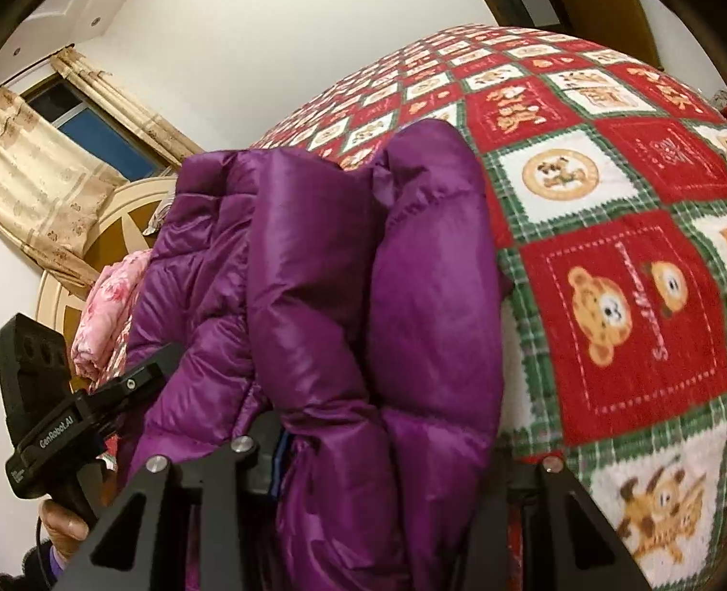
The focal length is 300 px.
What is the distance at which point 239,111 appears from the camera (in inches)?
74.65

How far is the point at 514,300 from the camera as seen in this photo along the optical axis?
0.355ft

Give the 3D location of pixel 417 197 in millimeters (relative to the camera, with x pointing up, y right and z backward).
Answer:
(28, 15, -79)

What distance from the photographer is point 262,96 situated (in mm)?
1826

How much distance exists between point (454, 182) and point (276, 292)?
0.057 metres

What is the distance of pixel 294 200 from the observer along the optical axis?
0.082 metres

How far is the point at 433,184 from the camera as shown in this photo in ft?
0.252

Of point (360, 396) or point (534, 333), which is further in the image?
point (534, 333)

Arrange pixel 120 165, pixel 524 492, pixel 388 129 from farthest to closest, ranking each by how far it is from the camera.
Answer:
pixel 120 165 > pixel 388 129 > pixel 524 492

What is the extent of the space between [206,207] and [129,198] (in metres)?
1.852

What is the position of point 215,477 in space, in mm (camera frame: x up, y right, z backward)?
(-47, -38, -59)

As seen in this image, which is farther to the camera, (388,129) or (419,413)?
(388,129)

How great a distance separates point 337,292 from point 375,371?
25 millimetres

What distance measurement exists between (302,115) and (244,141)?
158.5 centimetres

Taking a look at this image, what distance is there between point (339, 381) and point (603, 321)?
0.094 meters

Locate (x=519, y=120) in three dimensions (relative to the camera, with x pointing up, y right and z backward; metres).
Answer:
(0.140, 0.123, -0.179)

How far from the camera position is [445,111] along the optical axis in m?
0.259

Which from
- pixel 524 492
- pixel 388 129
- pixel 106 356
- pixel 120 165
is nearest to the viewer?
pixel 524 492

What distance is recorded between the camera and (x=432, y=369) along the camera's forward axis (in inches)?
2.62

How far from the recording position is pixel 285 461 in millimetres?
70

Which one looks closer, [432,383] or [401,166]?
[432,383]

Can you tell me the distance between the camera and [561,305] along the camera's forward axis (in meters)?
0.094
